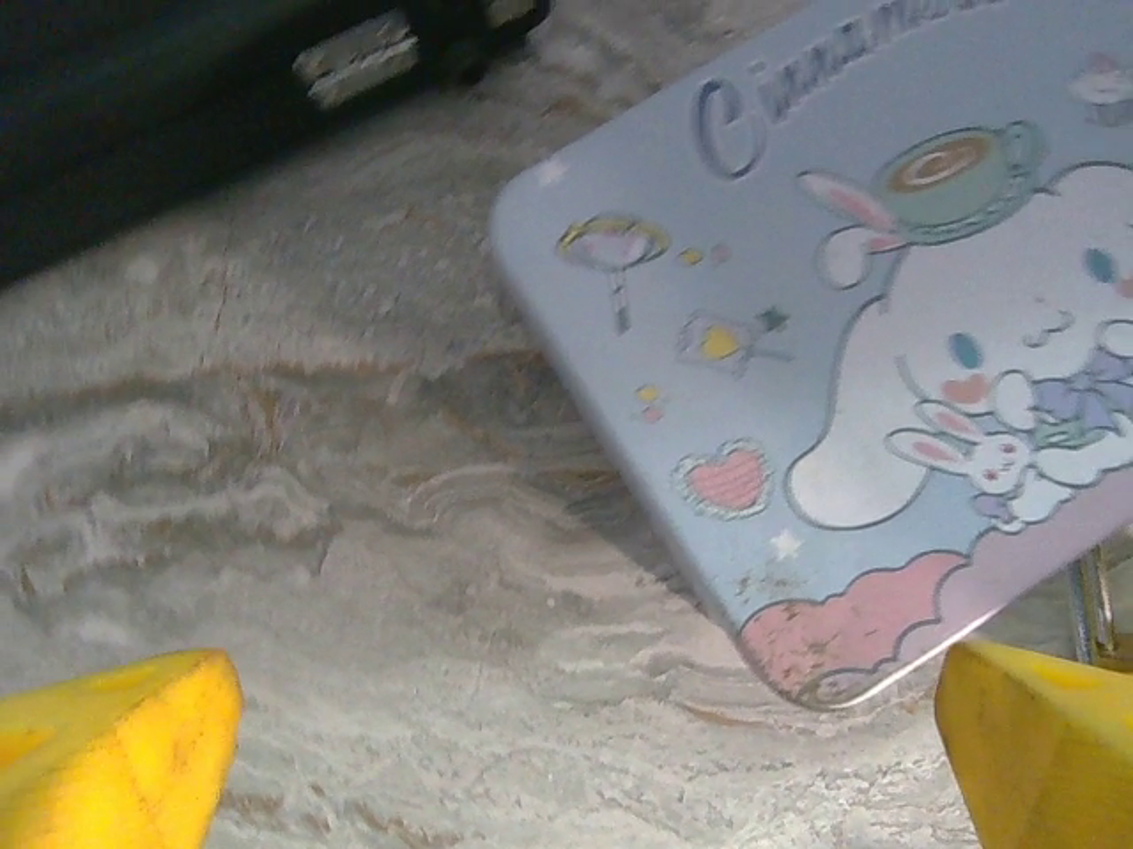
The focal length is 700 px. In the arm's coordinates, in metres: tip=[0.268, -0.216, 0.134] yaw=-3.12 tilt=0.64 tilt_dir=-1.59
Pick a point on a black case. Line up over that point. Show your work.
Black case: at (140, 105)
Where the gripper would land: (565, 611)
Error right in the picture ≈ -0.111 m
Error up in the picture ≈ 0.131 m
Picture right, in the arm's axes = (cos(yaw), sin(yaw)) = (cos(-3.12), sin(-3.12)) = (-1.000, -0.022)
Picture up, in the arm's axes = (-sin(yaw), cos(yaw)) = (0.022, -1.000)
Move = error right × picture right + error up × picture up = -0.111 × (-1.000, -0.022) + 0.131 × (0.022, -1.000) = (0.114, -0.129) m
New position = tip + move = (0.268, -0.216) + (0.114, -0.129) = (0.382, -0.345) m
Distance to move = √(0.114² + (-0.129)²) = 0.172 m
Lined up to begin with (within 0.02 m)? 0.172 ≥ 0.02, so no
